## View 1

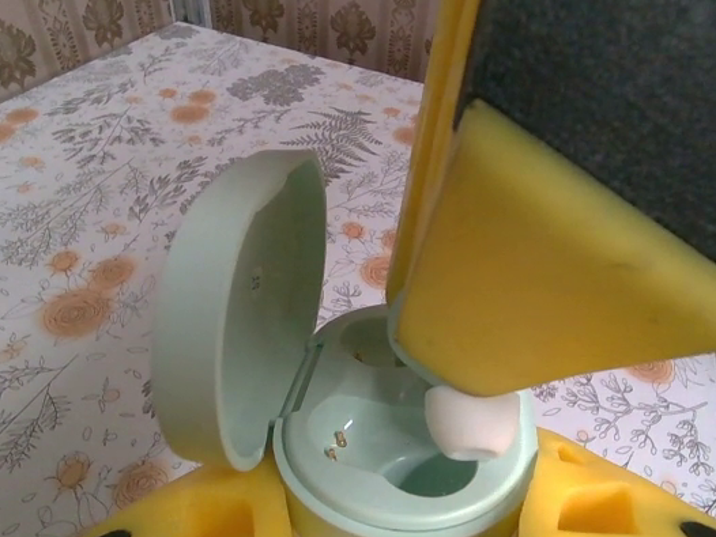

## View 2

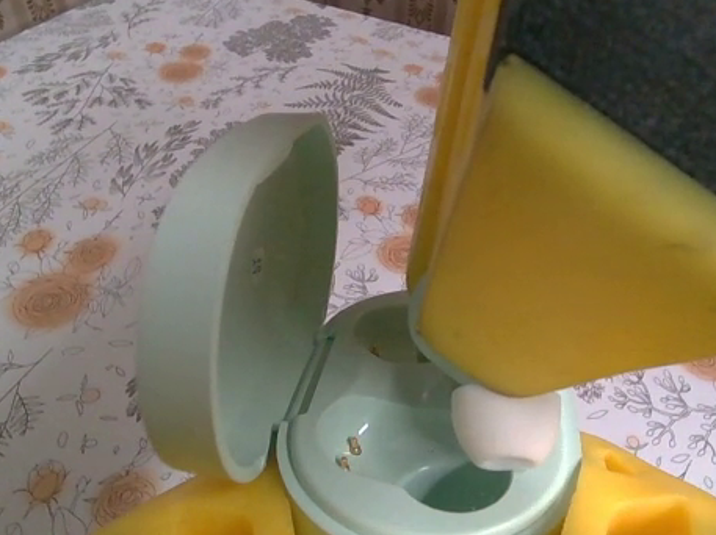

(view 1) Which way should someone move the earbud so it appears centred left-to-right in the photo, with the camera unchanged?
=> left
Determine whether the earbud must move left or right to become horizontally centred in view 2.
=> left
